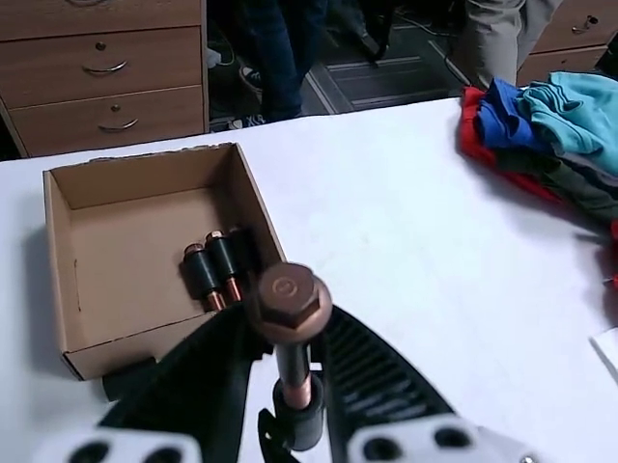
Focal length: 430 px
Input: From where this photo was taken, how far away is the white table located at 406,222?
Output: 427 millimeters
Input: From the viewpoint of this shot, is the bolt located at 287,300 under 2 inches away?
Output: no
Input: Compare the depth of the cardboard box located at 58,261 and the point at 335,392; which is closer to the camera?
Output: the point at 335,392
